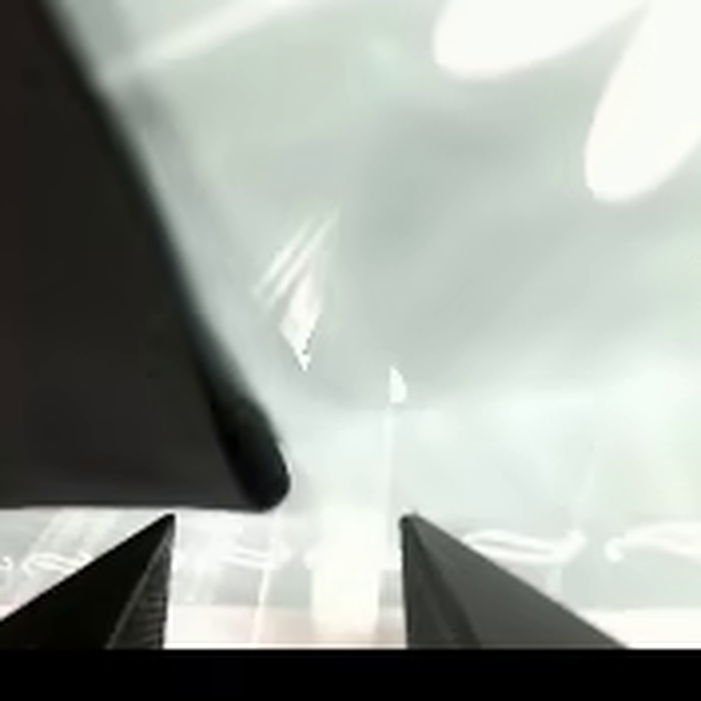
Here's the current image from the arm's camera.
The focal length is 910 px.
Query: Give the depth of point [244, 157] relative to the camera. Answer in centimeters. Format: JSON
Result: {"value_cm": 18.0}
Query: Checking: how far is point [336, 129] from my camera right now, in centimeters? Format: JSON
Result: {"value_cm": 17.0}
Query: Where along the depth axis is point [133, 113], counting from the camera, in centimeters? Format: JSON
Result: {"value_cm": 18.1}
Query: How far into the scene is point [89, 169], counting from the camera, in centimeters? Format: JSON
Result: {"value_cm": 19.2}
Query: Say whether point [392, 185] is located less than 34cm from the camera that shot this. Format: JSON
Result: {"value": true}
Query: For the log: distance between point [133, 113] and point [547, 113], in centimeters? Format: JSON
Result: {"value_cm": 8.0}
